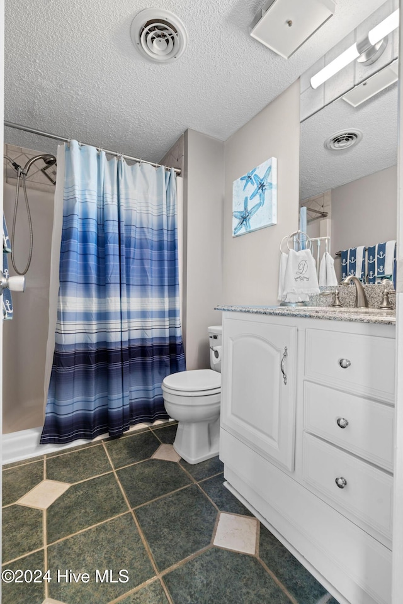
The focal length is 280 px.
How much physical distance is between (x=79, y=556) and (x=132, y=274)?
5.06ft

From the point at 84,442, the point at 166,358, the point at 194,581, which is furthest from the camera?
the point at 166,358

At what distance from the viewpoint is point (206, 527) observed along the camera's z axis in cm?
116

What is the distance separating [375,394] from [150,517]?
1054mm

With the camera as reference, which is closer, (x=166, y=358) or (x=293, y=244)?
(x=293, y=244)

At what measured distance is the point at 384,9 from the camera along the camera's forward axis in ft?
4.21

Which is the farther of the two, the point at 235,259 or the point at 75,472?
the point at 235,259

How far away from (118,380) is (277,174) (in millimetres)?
1738

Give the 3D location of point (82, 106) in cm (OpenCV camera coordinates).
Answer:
(-80, -133, 193)

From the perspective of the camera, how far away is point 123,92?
182cm

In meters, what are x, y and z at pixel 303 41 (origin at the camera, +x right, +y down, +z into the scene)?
(0.51, -1.31, 1.43)

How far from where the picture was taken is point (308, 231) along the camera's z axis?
5.51 feet

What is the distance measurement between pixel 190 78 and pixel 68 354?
73.1 inches

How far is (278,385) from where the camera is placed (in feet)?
3.56

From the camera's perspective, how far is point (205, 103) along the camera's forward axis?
1931 mm

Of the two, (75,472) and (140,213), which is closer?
(75,472)

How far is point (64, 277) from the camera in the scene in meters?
1.82

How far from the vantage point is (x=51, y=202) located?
249 cm

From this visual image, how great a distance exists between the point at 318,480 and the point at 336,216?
1.26 metres

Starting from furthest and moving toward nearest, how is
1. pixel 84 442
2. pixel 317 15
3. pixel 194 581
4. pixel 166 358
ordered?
pixel 166 358 → pixel 84 442 → pixel 317 15 → pixel 194 581

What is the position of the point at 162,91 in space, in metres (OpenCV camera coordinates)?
(-0.25, -1.35, 1.82)

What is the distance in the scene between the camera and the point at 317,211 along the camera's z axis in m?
1.63

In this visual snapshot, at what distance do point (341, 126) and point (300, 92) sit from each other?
0.37 m
